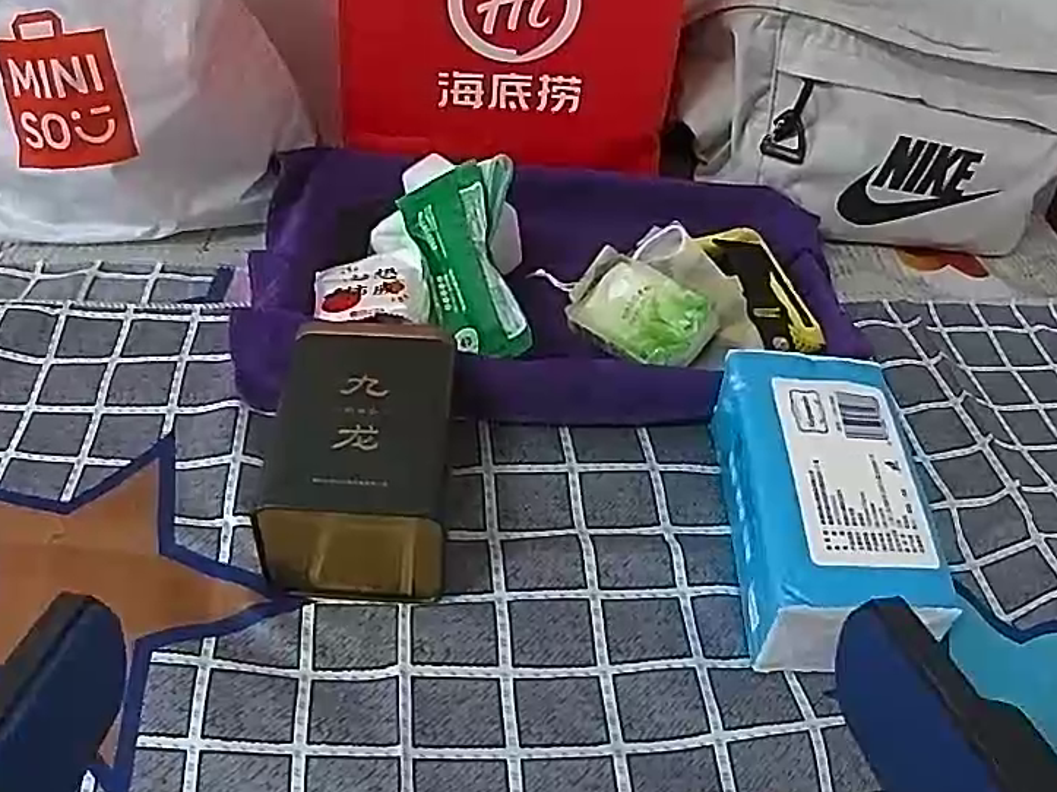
If the orange star and the pale green packet seen at (643, 311) are sorted by x with reverse=True, which ends up last, the pale green packet seen at (643, 311) or the orange star?
A. the orange star
B. the pale green packet
A.
Applying a synthetic depth-of-field filter focused right near the lens, which would lose more detail, the blue tissue pack seen at (834, 501) or the grey Nike pouch?
A. the grey Nike pouch
B. the blue tissue pack
A.
Sweeping the orange star away from the pale green packet seen at (643, 311) means moving it which way in the image, right or left?
A. left
B. right
A.
In standard image coordinates, is the x value of the dark tea tin seen at (358, 458) less than half the image width?
A. yes
B. no
A.
